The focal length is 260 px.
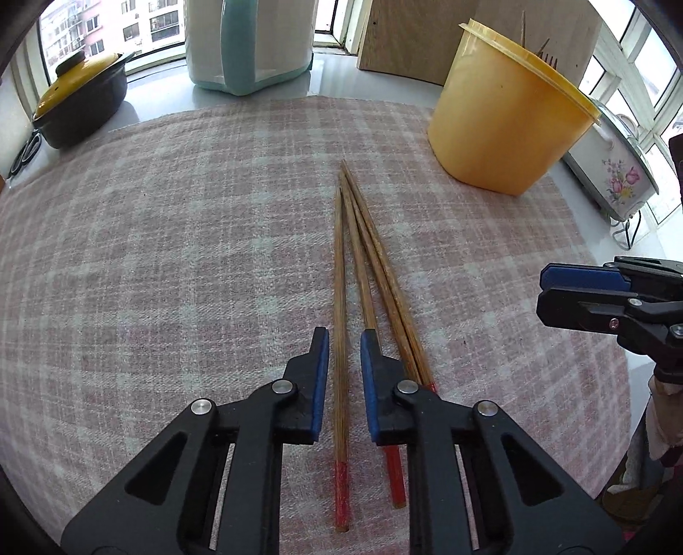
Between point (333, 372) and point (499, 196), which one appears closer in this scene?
point (333, 372)

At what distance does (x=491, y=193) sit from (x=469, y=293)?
0.412 feet

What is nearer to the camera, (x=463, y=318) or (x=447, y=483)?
(x=447, y=483)

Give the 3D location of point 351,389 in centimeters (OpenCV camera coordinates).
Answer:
(0.5, 6.4, 13.1)

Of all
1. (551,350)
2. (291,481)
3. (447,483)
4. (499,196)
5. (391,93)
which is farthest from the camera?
(391,93)

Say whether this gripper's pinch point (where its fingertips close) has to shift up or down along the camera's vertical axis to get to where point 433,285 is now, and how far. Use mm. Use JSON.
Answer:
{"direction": "up", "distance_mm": 24}

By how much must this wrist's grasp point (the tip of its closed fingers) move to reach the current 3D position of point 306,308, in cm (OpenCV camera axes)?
(-2.0, -1.3, 1.6)

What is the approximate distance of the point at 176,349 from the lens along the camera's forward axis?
12.2 cm

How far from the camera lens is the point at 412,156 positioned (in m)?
0.224

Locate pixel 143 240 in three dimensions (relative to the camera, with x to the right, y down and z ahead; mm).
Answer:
(-139, -21, 144)

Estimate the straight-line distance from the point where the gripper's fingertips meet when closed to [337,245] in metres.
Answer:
0.061

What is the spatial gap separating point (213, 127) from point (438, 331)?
10.07 inches

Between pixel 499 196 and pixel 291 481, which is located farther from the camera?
pixel 499 196

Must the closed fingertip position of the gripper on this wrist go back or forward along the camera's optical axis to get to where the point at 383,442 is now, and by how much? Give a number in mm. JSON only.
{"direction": "back", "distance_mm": 65}

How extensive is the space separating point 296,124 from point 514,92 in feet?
0.623

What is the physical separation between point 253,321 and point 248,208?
3.08 inches

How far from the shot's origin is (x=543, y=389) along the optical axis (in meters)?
0.145

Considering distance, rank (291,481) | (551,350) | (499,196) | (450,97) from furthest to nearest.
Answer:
1. (499,196)
2. (450,97)
3. (551,350)
4. (291,481)

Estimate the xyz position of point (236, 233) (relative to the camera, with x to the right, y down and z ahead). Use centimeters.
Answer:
(-6.8, -2.3, 15.9)

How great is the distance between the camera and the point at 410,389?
7.6 cm

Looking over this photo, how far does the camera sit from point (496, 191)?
0.227m

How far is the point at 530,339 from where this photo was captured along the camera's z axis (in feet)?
0.532

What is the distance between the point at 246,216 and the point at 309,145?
8.9cm

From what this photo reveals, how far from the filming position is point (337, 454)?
4.42 inches

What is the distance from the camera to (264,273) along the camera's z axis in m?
0.151

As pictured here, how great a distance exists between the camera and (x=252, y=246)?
157 millimetres

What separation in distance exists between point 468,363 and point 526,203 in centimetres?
20.5
